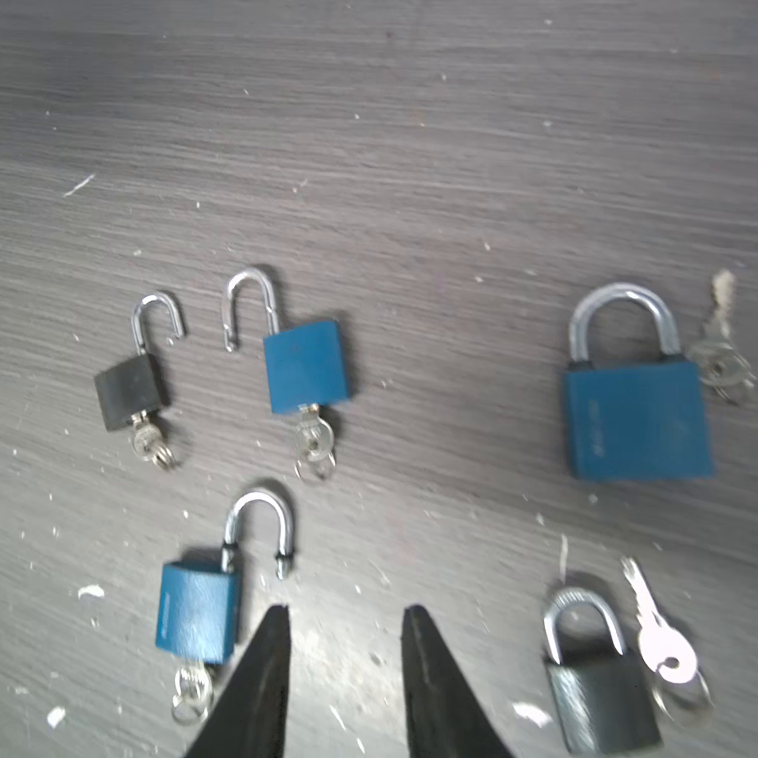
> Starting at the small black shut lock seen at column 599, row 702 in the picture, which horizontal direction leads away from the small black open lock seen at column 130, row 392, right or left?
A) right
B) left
A
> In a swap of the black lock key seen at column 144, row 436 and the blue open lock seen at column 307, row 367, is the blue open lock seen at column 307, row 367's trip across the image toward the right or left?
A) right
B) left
B
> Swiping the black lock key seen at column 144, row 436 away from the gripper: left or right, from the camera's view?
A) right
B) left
B
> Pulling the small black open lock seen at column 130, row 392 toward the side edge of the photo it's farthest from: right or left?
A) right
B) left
A
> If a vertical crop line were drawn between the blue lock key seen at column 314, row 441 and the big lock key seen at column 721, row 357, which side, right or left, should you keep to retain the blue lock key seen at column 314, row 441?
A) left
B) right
A
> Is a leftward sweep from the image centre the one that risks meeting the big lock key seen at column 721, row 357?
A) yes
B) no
B
